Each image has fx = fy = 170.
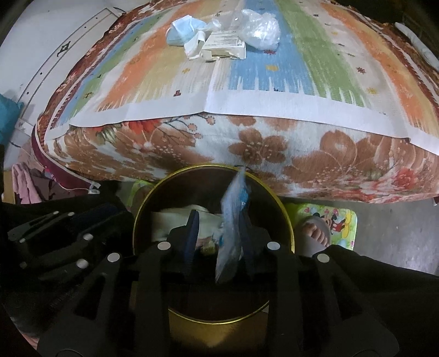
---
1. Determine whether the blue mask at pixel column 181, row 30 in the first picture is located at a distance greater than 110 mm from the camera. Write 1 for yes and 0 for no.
1
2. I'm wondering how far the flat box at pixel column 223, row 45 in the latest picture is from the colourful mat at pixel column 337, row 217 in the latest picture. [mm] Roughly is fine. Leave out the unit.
513
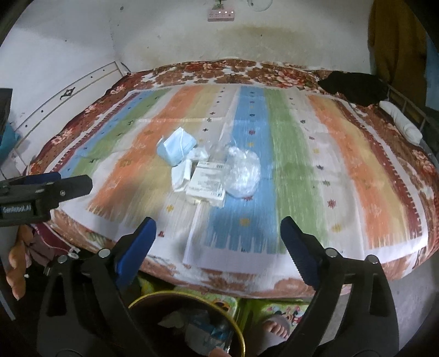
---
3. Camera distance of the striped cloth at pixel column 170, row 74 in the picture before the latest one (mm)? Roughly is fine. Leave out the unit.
263
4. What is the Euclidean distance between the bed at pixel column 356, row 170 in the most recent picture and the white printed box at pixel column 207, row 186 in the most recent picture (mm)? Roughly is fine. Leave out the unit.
412
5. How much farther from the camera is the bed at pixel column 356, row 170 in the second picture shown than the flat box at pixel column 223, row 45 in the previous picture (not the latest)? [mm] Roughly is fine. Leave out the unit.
134
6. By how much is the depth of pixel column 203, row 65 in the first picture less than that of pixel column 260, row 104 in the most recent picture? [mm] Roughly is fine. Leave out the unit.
384
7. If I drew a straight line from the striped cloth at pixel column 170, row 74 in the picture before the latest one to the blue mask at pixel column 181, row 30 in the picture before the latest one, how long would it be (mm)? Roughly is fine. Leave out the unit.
134
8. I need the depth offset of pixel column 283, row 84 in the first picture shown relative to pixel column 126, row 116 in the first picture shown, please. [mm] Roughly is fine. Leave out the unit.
-58
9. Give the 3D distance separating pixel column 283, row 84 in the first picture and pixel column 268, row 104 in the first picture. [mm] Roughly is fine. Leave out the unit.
44
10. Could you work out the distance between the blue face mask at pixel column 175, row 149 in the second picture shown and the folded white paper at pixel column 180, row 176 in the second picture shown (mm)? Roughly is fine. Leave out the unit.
73
